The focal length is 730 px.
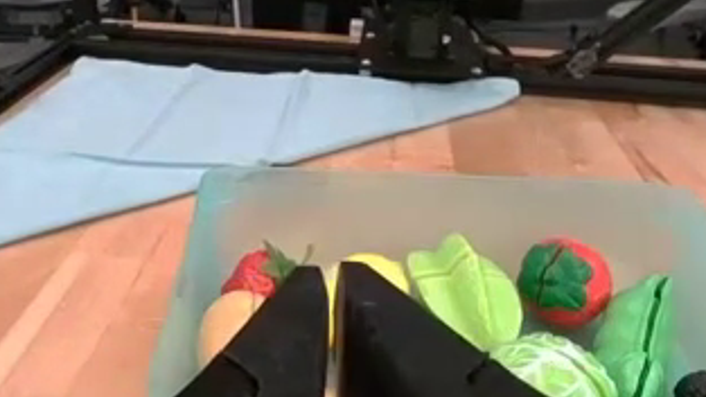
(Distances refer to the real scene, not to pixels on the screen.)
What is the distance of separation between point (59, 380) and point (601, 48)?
0.592 m

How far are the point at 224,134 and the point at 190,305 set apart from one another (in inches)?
11.48

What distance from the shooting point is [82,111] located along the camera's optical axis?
0.602 m

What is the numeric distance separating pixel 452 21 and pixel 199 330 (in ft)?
1.634

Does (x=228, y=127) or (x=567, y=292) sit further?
(x=228, y=127)

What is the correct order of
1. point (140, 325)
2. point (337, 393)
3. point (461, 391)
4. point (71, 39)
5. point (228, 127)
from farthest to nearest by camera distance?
1. point (71, 39)
2. point (228, 127)
3. point (140, 325)
4. point (337, 393)
5. point (461, 391)

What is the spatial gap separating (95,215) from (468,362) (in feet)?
1.364

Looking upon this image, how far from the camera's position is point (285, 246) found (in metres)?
0.397

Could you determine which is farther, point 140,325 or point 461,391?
point 140,325

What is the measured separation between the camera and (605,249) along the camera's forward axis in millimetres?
421

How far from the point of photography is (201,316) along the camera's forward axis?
325 millimetres

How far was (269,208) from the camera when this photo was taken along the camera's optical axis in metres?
0.389

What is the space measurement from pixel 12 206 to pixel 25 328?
131mm

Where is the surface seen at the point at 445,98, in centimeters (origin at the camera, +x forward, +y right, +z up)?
(69.1, 8.3, 9.3)

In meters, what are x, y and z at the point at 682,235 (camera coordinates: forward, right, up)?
(0.407, 0.171, -0.019)

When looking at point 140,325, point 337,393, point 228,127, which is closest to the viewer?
point 337,393

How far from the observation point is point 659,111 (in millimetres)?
724

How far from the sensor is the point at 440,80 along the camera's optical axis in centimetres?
72.3

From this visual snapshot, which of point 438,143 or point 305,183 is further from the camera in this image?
point 438,143

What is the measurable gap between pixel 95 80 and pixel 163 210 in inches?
10.50

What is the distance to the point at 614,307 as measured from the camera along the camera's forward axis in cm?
36.4

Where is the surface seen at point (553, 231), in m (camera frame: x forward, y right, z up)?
(0.412, 0.107, -0.017)

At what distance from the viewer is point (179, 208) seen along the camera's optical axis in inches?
18.73
